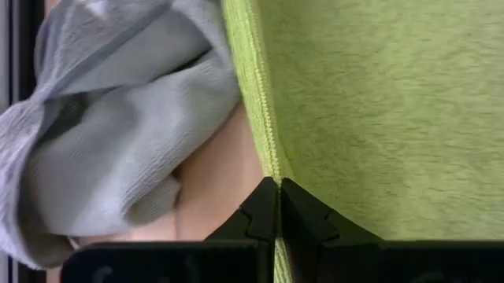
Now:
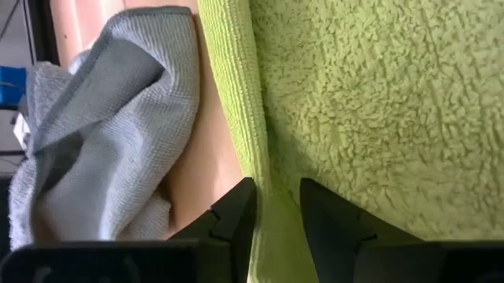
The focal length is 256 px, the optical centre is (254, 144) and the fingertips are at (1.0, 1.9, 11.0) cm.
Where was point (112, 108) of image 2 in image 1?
[151, 75]
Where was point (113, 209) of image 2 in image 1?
[129, 181]
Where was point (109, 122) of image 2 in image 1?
[140, 89]
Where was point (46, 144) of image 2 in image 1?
[63, 93]
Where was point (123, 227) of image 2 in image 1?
[136, 201]
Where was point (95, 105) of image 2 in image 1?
[136, 67]
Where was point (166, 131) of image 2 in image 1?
[207, 115]
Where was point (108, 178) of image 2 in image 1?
[120, 146]
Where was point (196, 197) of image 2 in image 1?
[209, 186]
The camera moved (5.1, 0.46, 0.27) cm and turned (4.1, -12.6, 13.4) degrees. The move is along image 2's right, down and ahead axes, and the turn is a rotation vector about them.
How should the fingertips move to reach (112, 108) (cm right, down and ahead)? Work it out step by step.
In image 1: (151, 75)
Lens distortion: small
Without the rotation = (151, 75) rotated by (-4.1, 12.6, -13.4) degrees = (203, 115)
Shift in x = 203 − 112 = 91 px
Pixels from centre = 203 − 254 = -51 px
Depth = (focal length × move right − pixels from centre × move ahead) ÷ shift = (256 × 5.1 − (-51) × 0.27) ÷ 91 = (1305.6 − (-13.77)) ÷ 91 = 1319.37 ÷ 91 = 14.5 cm
Right of the camera = (x − centre x) × depth ÷ focal length = (112 − 254) × 14.5 ÷ 256 = -8.0 cm
Down from the camera = (y − centre y) × depth ÷ focal length = (108 − 144) × 14.5 ÷ 256 = -2.0 cm
From the fingertips = (right, down, depth) − fingertips = (-8.0, -2.0, 14.5) − (1.0, 1.9, 11.0) = (-9.0, -3.9, 3.5) cm
Between the fingers? no
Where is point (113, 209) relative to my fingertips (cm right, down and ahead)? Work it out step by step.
In image 1: (129, 181)
Lens distortion: small
Without the rotation = (129, 181) rotated by (-4.1, 12.6, -13.4) degrees = (204, 217)
Shift in x = 204 − 113 = 91 px
Pixels from centre = 204 − 254 = -50 px
Depth = (focal length × move right − pixels from centre × move ahead) ÷ shift = (256 × 5.1 − (-50) × 0.27) ÷ 91 = (1305.6 − (-13.5)) ÷ 91 = 1319.1 ÷ 91 = 14.5 cm
Right of the camera ≈ -8.1 cm
Down from the camera ≈ 3.8 cm
From the fingertips = (right, down, depth) − fingertips = (-8.1, 3.8, 14.5) − (1.0, 1.9, 11.0) = (-9.1, 1.9, 3.5) cm
Between the fingers? no
